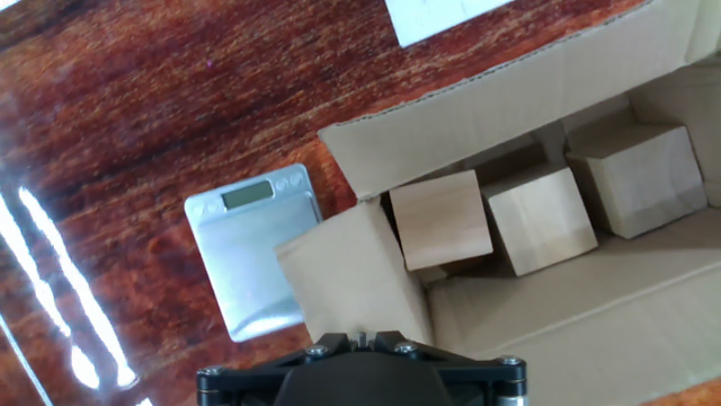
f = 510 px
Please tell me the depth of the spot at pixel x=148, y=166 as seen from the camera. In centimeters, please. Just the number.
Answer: 42.9
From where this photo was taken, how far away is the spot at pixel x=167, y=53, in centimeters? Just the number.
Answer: 41.5
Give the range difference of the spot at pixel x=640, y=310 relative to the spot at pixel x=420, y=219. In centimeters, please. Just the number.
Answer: -7.9
